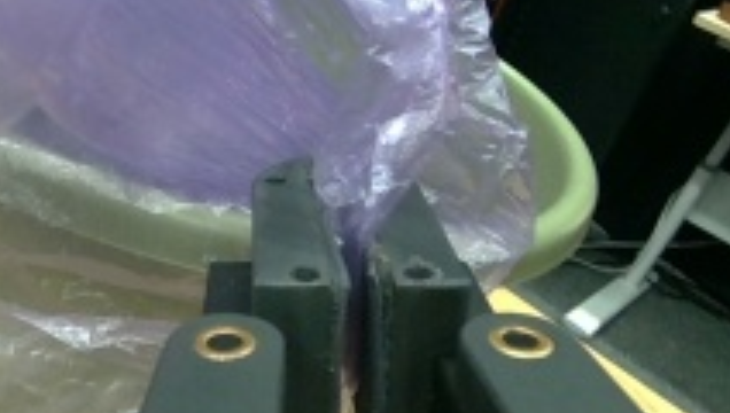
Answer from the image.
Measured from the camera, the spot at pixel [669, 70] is 1.70 metres away.
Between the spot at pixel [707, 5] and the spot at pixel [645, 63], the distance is 0.20 metres.
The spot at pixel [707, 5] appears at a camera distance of 1.70 metres.
